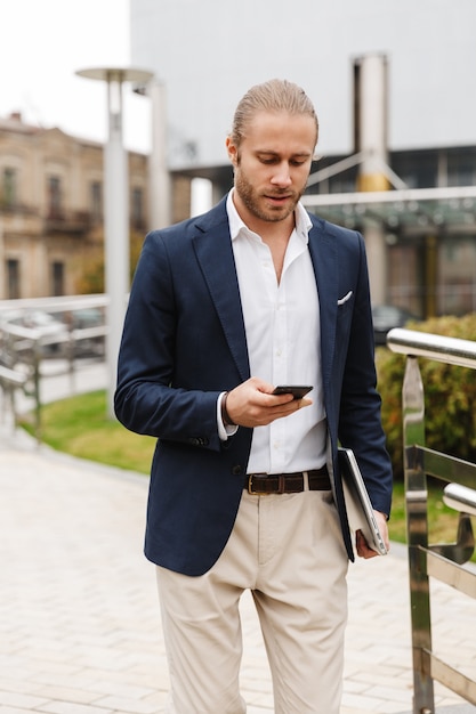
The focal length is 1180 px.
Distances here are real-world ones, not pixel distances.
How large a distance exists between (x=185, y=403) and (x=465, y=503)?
1.02 m

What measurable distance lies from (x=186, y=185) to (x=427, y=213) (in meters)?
14.4

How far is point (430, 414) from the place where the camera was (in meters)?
7.72

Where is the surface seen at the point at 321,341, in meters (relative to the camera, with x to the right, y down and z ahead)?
(0.19, -0.04, 2.69)

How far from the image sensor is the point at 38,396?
1145 centimetres

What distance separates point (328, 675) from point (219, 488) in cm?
52

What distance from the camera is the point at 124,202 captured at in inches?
497

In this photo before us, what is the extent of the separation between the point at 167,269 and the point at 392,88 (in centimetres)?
3249

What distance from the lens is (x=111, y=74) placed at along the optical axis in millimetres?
12430

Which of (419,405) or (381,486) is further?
(419,405)

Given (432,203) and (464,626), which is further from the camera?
(432,203)

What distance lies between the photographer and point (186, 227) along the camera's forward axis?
8.90 feet

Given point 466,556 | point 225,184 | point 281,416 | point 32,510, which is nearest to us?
point 281,416

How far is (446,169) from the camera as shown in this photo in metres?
34.8

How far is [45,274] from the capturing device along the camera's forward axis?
4772cm

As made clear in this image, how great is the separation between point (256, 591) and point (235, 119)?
110 centimetres

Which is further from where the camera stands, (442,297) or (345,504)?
(442,297)

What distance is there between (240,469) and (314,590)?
356 millimetres

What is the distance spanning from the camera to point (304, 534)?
2721 millimetres

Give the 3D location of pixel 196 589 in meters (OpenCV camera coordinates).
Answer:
(-0.09, 0.52, 2.65)

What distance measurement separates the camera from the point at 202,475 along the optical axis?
2.64 metres

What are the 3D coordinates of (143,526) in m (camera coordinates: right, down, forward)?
(-0.61, 1.09, 7.59)

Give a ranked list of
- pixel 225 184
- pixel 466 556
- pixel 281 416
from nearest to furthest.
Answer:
pixel 281 416 → pixel 466 556 → pixel 225 184
